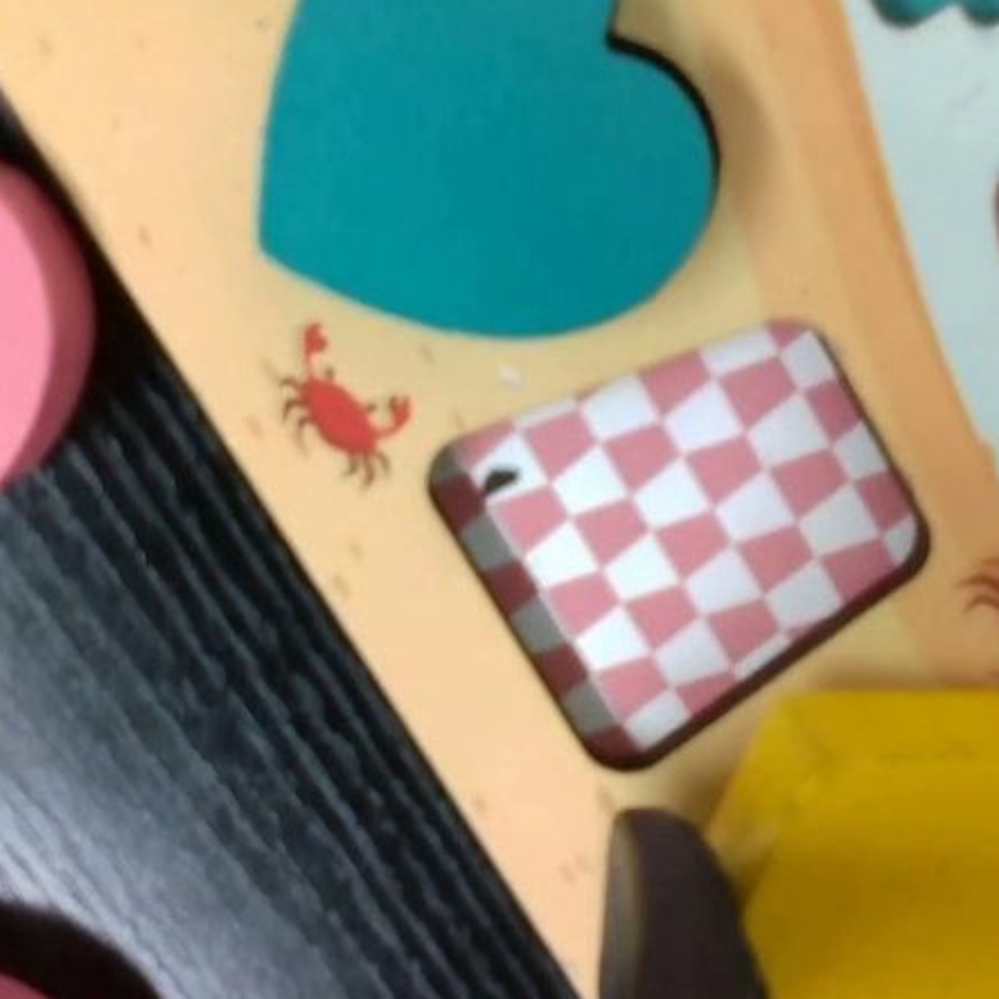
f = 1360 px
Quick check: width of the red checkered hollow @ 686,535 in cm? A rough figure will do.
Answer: 3
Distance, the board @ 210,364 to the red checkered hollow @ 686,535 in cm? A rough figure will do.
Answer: 4
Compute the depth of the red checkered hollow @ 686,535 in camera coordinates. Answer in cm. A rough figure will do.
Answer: 12
